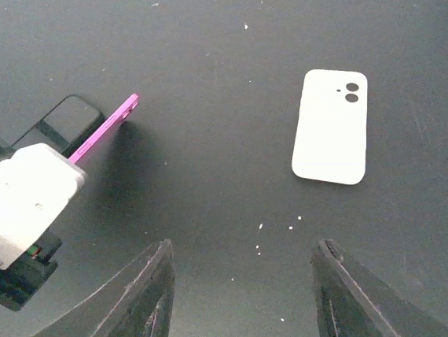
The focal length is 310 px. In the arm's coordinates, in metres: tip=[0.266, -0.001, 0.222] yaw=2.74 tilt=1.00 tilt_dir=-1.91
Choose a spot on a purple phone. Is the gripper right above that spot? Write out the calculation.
Purple phone: pixel (128, 106)
Going straight down, the gripper lands at: (265, 308)
Gap right in the image ≈ -0.163 m
Gap up in the image ≈ 0.225 m
Image right, in the arm's axes = (cos(yaw), sin(yaw)) = (cos(2.74), sin(2.74)) = (-0.920, 0.391)
Image up, in the arm's axes = (-sin(yaw), cos(yaw)) = (-0.391, -0.920)
Move = gap right * image right + gap up * image up = -0.163 * (-0.920, 0.391) + 0.225 * (-0.391, -0.920) = (0.062, -0.271) m
Goal = tip + move = (0.266, -0.001) + (0.062, -0.271) = (0.328, -0.272) m
Length of the move = sqrt(0.062^2 + (-0.271)^2) = 0.278 m
Lined up (within 0.02 m)? 0.278 >= 0.02, so no
